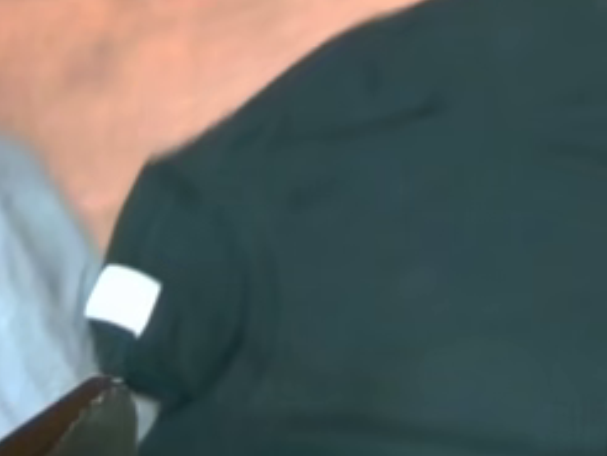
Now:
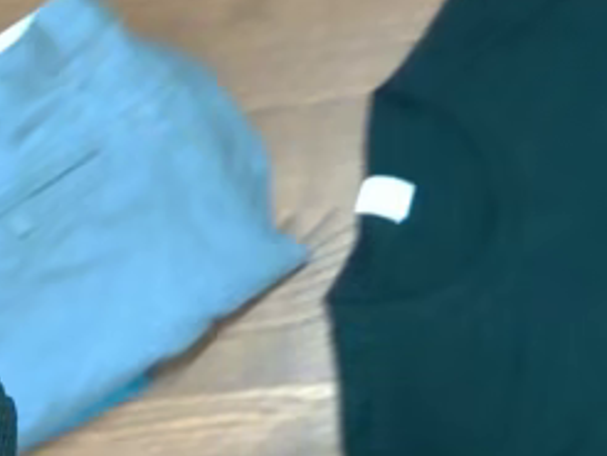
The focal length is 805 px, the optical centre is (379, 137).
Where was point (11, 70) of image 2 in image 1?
out of view
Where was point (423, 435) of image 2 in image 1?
out of view
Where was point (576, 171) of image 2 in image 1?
[492, 291]
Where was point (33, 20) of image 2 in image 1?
out of view
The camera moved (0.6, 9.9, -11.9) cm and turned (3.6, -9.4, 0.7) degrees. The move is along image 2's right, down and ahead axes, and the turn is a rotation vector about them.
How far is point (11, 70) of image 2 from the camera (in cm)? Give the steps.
In image 1: out of view, so can't triangulate
Depth ≈ 54.1 cm
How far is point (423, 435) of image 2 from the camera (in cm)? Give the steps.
In image 1: out of view, so can't triangulate
Depth ≈ 52.3 cm
